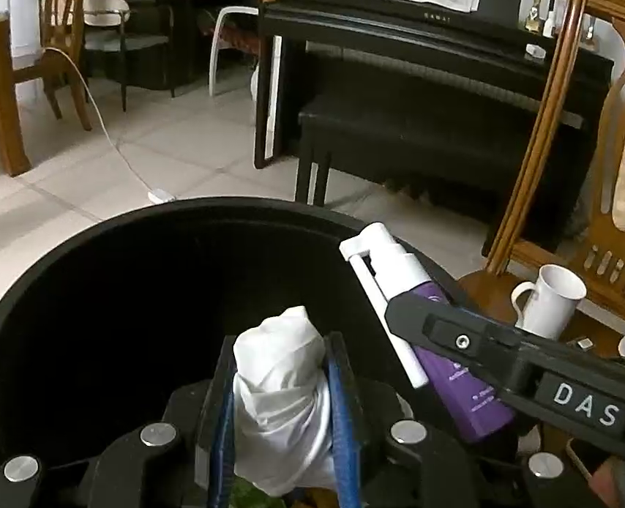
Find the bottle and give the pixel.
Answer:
(455, 372)

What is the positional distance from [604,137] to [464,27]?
1064 mm

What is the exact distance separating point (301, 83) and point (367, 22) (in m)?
0.60

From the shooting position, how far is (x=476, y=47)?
4.777 ft

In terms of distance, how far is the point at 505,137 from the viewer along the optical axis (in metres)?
1.53

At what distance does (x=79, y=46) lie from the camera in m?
2.15

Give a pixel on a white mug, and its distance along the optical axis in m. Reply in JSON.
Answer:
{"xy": [550, 299], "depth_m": 0.552}

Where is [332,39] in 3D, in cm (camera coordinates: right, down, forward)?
(8.8, -84.2, 164.6)

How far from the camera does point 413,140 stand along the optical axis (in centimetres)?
135.9

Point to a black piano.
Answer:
[426, 72]

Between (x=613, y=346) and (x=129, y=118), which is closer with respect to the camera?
(x=613, y=346)

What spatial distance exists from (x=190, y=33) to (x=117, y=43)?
0.67 metres

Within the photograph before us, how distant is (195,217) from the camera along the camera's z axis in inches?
12.50

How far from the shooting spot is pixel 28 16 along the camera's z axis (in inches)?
102.00

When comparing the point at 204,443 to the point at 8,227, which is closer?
the point at 204,443

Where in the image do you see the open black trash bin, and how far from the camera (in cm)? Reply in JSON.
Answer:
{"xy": [60, 307], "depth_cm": 25.1}

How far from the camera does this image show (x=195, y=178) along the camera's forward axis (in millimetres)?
2046

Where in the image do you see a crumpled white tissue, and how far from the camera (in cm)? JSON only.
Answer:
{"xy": [283, 402], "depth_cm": 11.2}

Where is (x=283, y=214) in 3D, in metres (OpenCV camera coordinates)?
(-0.021, -0.029, 0.336)

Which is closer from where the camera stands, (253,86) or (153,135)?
(153,135)

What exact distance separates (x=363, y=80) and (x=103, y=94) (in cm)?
205.3

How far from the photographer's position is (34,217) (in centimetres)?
163.7
